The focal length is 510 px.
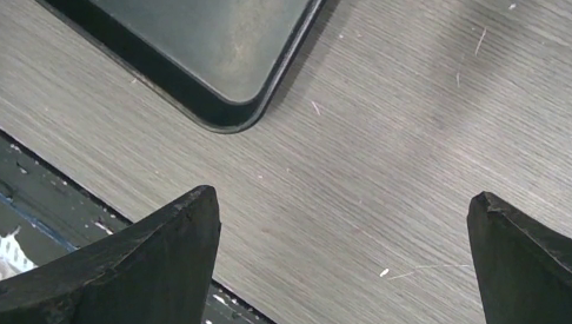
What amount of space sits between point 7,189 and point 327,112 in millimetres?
334

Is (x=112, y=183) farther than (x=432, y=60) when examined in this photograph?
Yes

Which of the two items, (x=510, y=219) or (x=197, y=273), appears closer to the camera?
(x=510, y=219)

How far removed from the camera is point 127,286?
0.309ft

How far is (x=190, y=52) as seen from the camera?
368 mm

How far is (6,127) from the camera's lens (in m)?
0.482

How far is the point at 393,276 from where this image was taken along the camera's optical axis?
1.156 feet

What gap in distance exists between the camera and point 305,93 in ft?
1.112

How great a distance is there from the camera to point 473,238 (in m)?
0.139

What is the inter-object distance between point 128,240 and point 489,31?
23.9 centimetres

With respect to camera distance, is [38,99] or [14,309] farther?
[38,99]

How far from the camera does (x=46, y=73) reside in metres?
0.439

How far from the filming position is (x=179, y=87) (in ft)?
1.196

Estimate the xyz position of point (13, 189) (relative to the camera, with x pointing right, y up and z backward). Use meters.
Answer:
(-0.247, -0.024, -0.503)

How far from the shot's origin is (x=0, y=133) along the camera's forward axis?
488mm

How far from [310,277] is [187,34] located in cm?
19.7

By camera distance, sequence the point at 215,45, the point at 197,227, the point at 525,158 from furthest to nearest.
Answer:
the point at 215,45, the point at 525,158, the point at 197,227

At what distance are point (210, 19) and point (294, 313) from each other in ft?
0.750

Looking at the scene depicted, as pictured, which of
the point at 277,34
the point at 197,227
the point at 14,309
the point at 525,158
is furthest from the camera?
the point at 277,34

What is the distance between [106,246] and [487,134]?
0.245 meters

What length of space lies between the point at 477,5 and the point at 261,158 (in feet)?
0.590

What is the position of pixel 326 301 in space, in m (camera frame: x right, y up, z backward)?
(0.032, -0.104, -0.385)

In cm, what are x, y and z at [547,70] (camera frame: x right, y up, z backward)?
(14.6, 5.1, -26.6)
